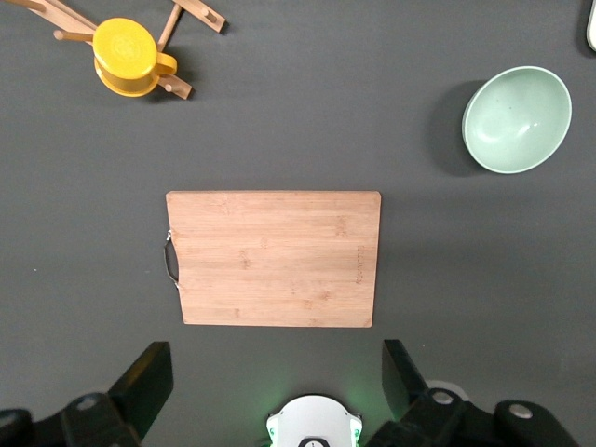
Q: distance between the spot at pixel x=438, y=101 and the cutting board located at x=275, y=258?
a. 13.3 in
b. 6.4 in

a. 13.3 in

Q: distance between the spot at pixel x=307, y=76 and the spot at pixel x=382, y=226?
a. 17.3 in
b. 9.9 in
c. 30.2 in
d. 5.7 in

b. 9.9 in

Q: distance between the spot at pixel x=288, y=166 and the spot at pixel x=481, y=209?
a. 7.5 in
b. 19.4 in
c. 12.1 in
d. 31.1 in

c. 12.1 in

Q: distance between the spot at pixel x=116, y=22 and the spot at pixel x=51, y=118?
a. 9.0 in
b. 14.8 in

a. 9.0 in

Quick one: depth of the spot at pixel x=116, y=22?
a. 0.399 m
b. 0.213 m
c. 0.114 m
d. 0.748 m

a. 0.399 m

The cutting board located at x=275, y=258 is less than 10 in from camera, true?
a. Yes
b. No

b. No

